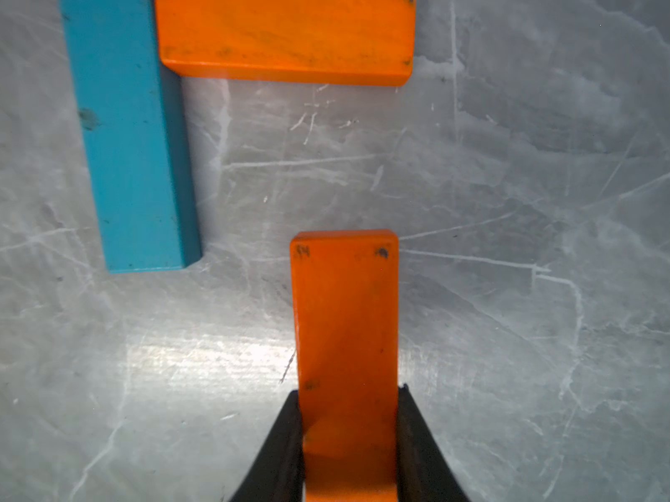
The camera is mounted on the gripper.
farther from camera (point [324, 264] vs point [149, 383]): point [149, 383]
3D distance between point [324, 264] and point [367, 96]: 79 mm
point [506, 416] minus point [238, 66] depth: 43 mm
